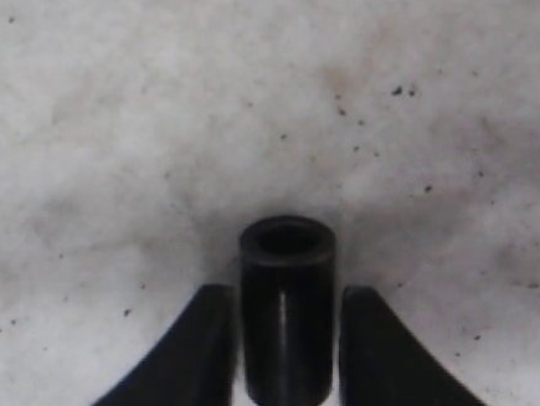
greater camera distance (point x=436, y=273, point x=374, y=378) ... point x=436, y=273
the white padded bench cover at x=65, y=67–the short black cylindrical sleeve at x=288, y=309 distance (cm) ... 5.7
straight-line distance point x=335, y=103 to point x=436, y=273 (cm) ... 4.3
the white padded bench cover at x=65, y=67 depth estimate (cm) ... 10.4
